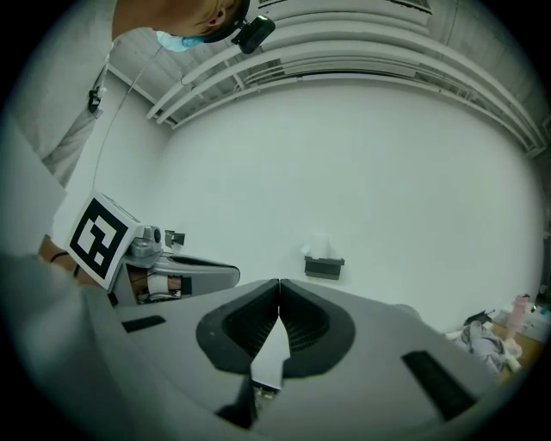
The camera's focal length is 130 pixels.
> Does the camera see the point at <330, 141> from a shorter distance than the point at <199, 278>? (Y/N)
N
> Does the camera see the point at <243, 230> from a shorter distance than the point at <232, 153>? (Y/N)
Y
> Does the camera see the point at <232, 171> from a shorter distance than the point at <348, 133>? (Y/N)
N
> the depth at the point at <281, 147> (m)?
0.799
